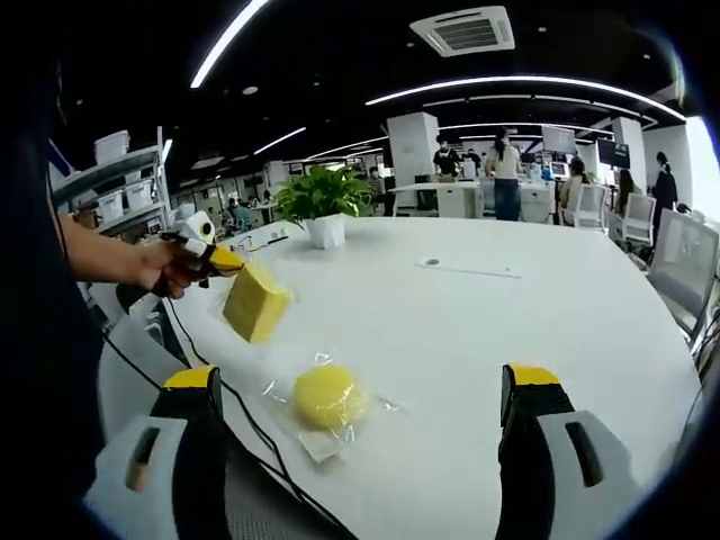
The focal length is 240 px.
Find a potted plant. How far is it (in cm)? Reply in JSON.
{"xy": [318, 199], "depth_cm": 78.5}
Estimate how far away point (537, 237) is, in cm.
68.7
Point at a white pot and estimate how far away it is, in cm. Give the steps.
Position in the image: (326, 230)
Opposite edges: (310, 236), (344, 228)
Size in the image = √((344 - 310)² + (236 - 228)²) = 35 px
Actual size ≈ 13.6 cm
Depth = focal length · actual size / size in the image = 240 · 13.6 / 35 = 93.3 cm
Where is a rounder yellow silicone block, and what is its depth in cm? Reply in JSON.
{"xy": [329, 398], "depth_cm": 22.9}
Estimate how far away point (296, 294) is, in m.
0.585
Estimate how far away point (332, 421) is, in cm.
21.4
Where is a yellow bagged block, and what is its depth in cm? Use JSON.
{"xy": [255, 304], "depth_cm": 25.2}
